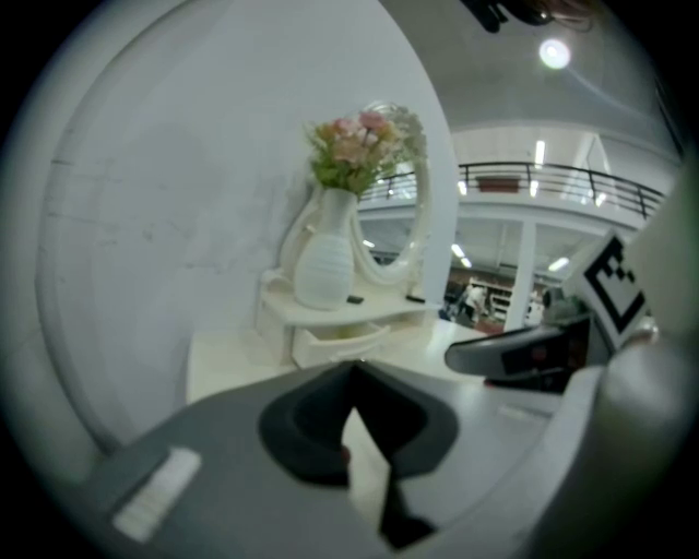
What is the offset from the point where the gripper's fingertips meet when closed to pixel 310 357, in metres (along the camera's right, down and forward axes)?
(-0.055, 0.038, 0.070)

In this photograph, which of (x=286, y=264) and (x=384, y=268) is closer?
(x=286, y=264)

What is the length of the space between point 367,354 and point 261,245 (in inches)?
10.83

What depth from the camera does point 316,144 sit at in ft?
0.696

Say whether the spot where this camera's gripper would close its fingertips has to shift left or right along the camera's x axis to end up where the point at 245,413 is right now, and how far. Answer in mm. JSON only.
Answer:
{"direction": "left", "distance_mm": 43}

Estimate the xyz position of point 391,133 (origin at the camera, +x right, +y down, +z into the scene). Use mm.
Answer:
(61, -219, 195)

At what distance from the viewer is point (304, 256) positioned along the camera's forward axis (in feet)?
0.833

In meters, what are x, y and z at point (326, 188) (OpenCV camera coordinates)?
(-0.043, -0.157, 0.260)

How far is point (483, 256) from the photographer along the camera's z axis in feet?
14.246

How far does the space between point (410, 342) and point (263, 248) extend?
0.431 m

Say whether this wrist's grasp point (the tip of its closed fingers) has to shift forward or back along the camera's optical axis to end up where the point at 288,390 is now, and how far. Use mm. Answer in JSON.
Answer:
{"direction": "back", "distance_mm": 51}

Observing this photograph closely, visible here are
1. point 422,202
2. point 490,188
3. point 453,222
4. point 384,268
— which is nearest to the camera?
point 384,268

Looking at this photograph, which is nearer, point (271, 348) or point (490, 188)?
point (271, 348)

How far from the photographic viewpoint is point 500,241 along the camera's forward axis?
10.545 ft

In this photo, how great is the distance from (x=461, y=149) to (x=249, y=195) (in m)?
5.502

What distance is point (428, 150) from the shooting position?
704 millimetres

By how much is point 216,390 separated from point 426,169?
0.931 metres

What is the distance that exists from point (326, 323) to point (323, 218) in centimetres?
16.6

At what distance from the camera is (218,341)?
0.764 feet

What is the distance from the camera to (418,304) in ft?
2.047

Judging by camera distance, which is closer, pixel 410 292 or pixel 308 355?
pixel 308 355

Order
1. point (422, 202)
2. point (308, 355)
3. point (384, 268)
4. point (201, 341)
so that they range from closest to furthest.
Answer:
point (308, 355)
point (201, 341)
point (384, 268)
point (422, 202)

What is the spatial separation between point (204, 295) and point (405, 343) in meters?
0.470

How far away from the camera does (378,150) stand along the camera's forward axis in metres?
0.211

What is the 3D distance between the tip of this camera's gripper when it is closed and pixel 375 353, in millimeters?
159

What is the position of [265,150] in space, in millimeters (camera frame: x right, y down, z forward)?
(-167, -256, 254)

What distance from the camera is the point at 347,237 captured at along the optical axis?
0.272 meters
